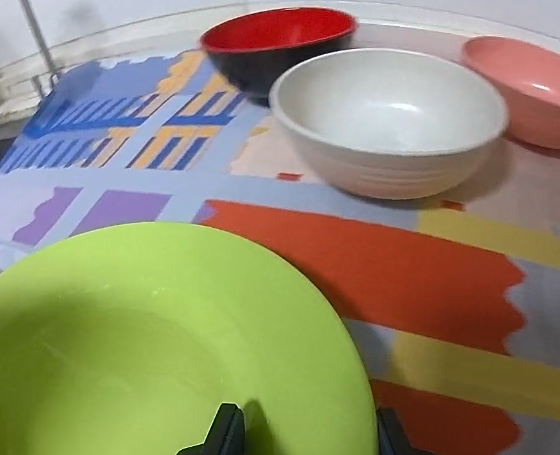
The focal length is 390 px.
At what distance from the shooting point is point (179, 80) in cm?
38.3

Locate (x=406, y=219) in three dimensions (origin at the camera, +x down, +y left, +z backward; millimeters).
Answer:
(-6, -68, -205)

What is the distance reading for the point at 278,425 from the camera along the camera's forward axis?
0.110 metres

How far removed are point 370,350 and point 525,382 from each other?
0.070 m

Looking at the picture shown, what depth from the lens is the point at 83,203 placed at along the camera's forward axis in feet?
0.857

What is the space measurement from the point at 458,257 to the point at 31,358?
0.215 m

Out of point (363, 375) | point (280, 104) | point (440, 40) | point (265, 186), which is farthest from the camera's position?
point (440, 40)

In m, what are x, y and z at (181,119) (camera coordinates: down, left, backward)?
(-0.094, 0.083, -0.319)

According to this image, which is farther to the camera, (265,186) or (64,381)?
(265,186)

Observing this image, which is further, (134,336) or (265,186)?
(265,186)

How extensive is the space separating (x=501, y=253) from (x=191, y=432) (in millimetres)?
170

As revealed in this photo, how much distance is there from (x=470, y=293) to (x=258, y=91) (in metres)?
0.204

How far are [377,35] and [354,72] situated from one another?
13.7 cm

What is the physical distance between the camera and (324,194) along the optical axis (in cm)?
22.6

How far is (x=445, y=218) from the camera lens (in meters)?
0.203

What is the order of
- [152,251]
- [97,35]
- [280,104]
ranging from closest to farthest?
[152,251] → [280,104] → [97,35]

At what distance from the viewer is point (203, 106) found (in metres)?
0.331

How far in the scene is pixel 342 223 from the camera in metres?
0.208

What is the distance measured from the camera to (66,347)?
156 mm

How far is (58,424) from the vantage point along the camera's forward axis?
130mm

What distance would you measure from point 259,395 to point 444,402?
7.4 cm

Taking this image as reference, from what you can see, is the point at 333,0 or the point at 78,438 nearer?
the point at 78,438

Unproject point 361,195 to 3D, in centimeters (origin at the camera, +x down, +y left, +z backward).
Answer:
(-1.9, -4.6, -22.2)
